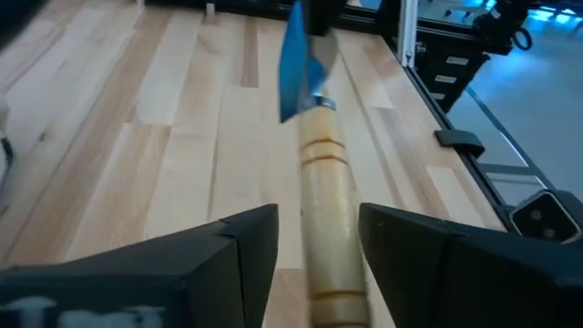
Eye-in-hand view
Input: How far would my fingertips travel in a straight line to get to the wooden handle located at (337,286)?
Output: approx. 3.3 centimeters
